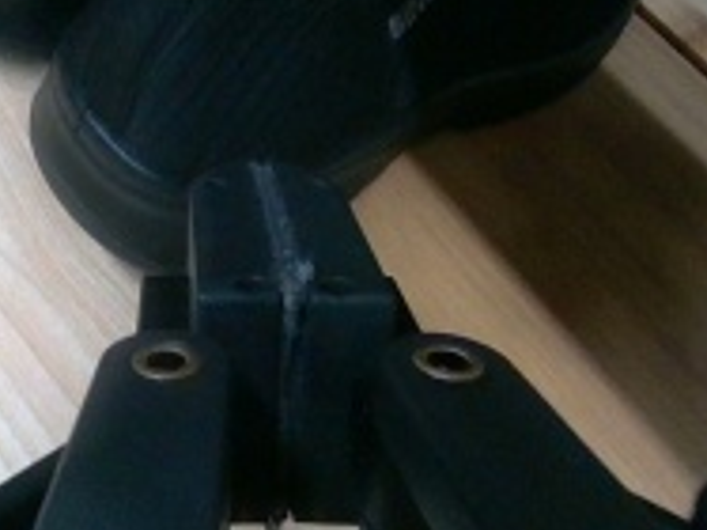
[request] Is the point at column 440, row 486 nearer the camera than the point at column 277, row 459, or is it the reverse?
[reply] point at column 440, row 486
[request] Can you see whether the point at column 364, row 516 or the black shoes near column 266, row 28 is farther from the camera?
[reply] black shoes near column 266, row 28
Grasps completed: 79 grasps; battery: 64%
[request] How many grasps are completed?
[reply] 79 grasps
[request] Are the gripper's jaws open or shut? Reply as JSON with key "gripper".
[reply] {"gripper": "open"}
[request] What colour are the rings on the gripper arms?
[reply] Brassy gold
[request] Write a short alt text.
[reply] A dark gripper is held in front of dark footwear on a wooden surface.
